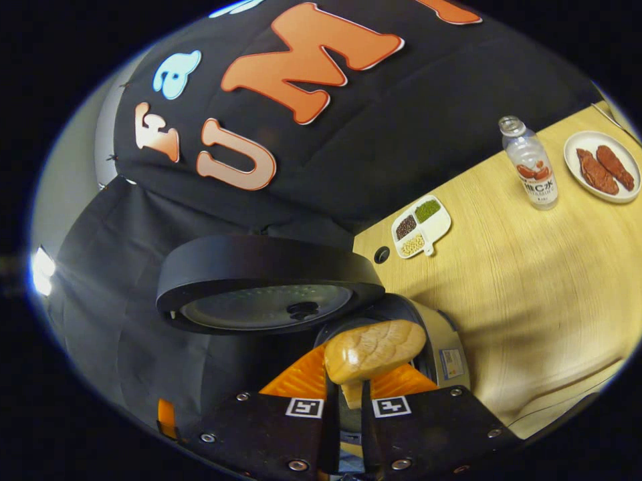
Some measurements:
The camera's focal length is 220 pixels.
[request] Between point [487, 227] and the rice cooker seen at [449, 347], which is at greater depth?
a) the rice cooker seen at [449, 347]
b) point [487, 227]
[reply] b
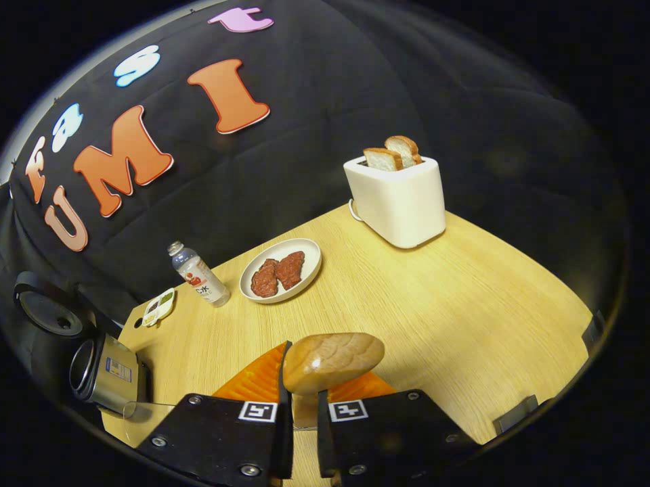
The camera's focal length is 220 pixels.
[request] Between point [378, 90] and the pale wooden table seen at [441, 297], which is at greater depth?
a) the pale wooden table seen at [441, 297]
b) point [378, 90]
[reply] b
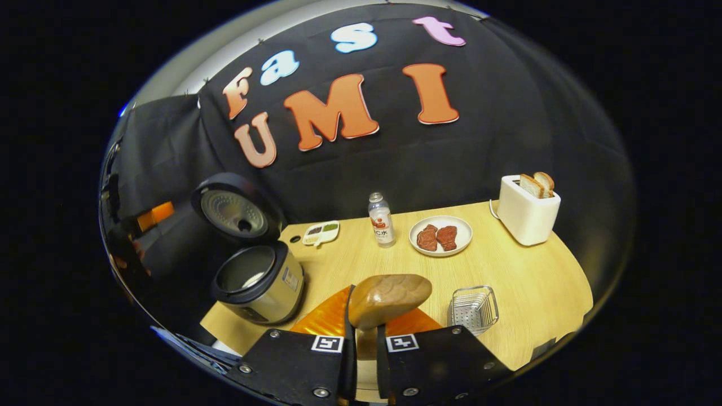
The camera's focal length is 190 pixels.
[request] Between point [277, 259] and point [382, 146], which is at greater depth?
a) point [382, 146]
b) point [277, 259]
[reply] a
